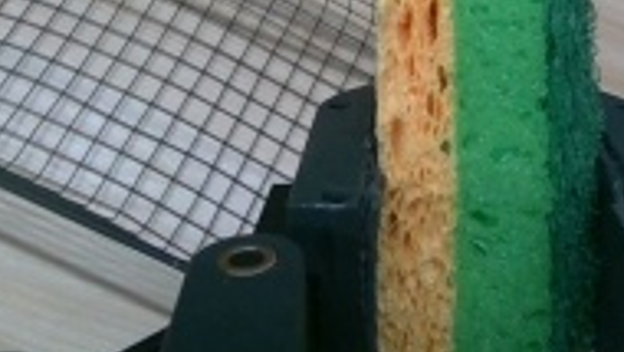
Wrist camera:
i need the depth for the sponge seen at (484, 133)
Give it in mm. Roughly 80 millimetres.
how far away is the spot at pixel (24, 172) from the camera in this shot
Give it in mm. Roughly 332 millimetres.
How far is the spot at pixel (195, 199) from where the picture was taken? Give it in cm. Roughly 33.0 centimetres.
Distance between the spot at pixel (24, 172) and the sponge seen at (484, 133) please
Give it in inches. Roughly 11.4 inches.
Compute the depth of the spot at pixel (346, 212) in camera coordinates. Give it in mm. Roughly 76 millimetres.
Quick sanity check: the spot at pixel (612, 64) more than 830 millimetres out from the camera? No.
